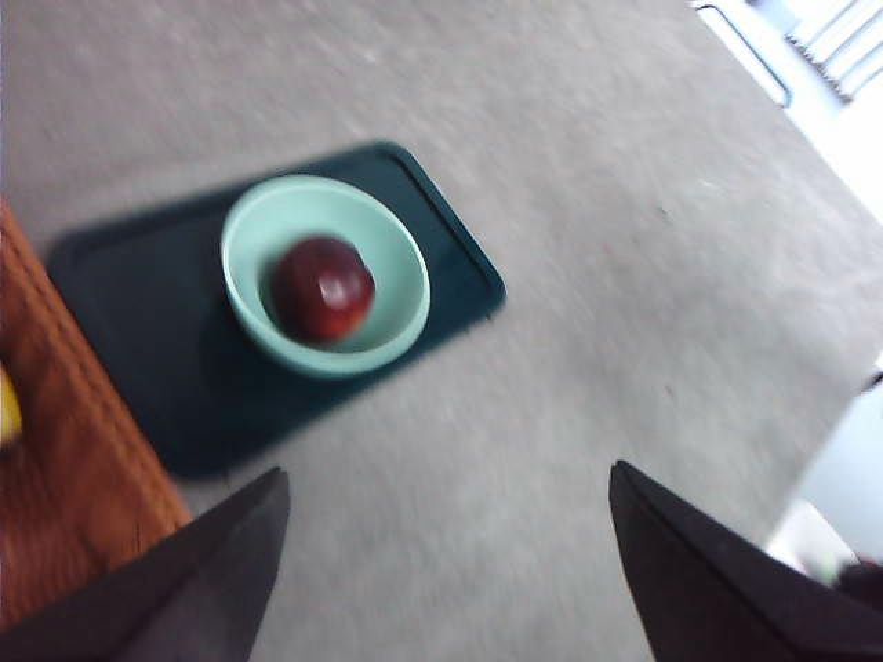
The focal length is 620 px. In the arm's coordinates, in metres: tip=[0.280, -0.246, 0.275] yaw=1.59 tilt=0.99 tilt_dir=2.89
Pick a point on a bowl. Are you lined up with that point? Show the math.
Bowl: pixel (402, 250)
Going straight down, the gripper lands at: (269, 645)
Gap right in the picture ≈ 0.039 m
Gap up in the picture ≈ 0.222 m
Picture right, in the arm's axes = (cos(yaw), sin(yaw)) = (cos(1.59), sin(1.59)) = (-0.019, 1.000)
Picture up, in the arm's axes = (-sin(yaw), cos(yaw)) = (-1.000, -0.019)
Move = gap right * picture right + gap up * picture up = 0.039 * (-0.019, 1.000) + 0.222 * (-1.000, -0.019) = (-0.223, 0.035) m
New position = tip + move = (0.280, -0.246) + (-0.223, 0.035) = (0.057, -0.211) m
Length of the move = sqrt((-0.223)^2 + 0.035^2) = 0.226 m
Lined up (within 0.02 m)? 0.226 >= 0.02, so no
